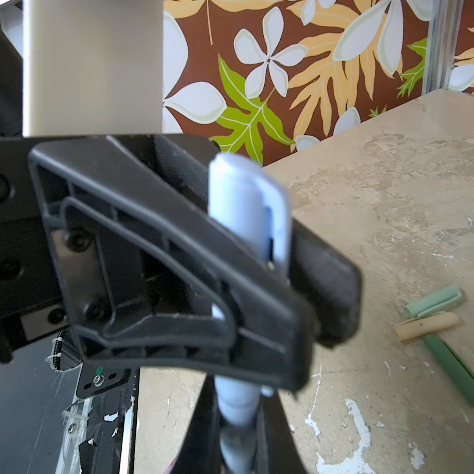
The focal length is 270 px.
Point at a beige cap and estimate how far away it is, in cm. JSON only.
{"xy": [425, 326], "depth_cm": 26.0}
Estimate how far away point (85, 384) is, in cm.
34.8
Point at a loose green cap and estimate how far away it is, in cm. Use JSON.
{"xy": [434, 301], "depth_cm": 27.3}
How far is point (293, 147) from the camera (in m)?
0.649
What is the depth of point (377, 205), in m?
0.406
